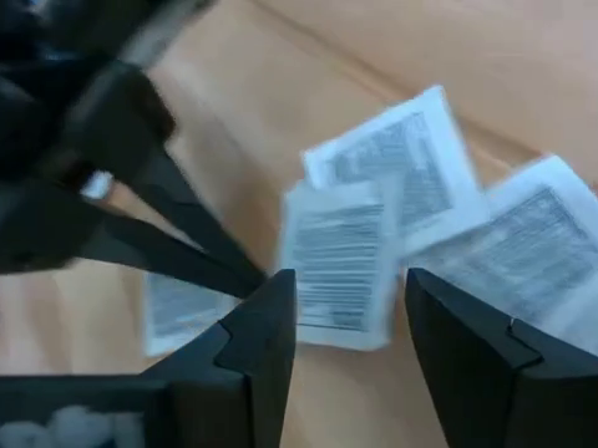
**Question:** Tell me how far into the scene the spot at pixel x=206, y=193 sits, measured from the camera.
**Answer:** 17.6 centimeters

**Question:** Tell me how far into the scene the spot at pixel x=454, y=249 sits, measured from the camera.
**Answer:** 10.6 centimeters

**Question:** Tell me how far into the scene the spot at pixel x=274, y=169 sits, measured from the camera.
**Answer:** 15.5 centimeters

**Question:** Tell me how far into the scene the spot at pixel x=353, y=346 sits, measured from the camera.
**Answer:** 11.5 centimeters

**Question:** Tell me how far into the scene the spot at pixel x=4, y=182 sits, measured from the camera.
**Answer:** 11.5 centimeters

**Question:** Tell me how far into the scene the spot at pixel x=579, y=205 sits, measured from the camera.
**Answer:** 9.2 centimeters

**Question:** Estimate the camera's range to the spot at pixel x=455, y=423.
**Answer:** 8.2 centimeters

